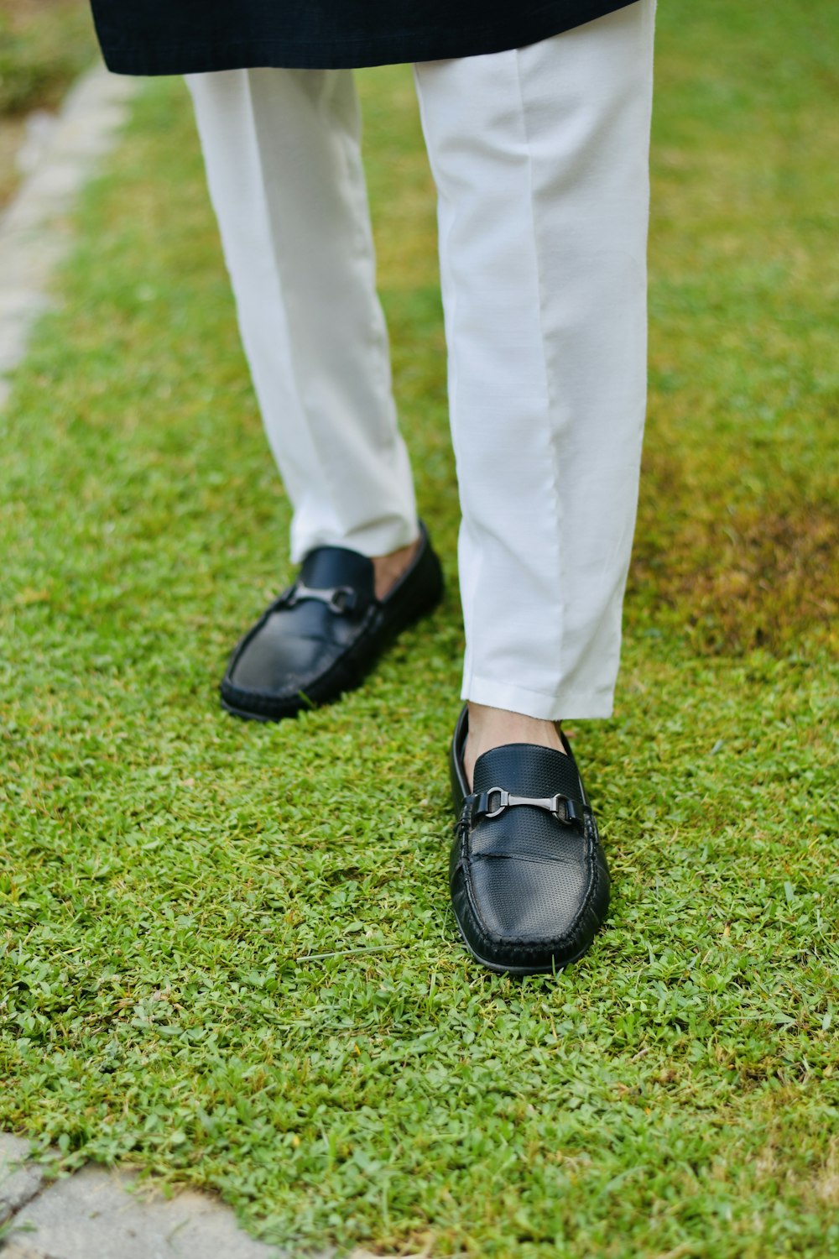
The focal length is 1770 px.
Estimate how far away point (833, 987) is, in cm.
118.9
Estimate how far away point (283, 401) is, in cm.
142.6
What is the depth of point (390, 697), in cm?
147.6
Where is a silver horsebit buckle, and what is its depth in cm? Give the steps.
Pixel: (536, 802)
Edge pixels: (476, 800), (576, 810)
Size in pixels = √((576 - 476)² + (810 - 800)²) = 100 px
True size ≈ 7.0 cm
Depth = focal length · true size / size in pixels = 1770 · 7.0 / 100 = 123.9 cm
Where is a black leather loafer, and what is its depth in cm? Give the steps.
Pixel: (524, 859)
Edge pixels: (464, 707), (539, 972)
Size in pixels = √((539 - 464)² + (972 - 707)²) = 275 px
True size ≈ 19.0 cm
Depth = focal length · true size / size in pixels = 1770 · 19.0 / 275 = 122.3 cm
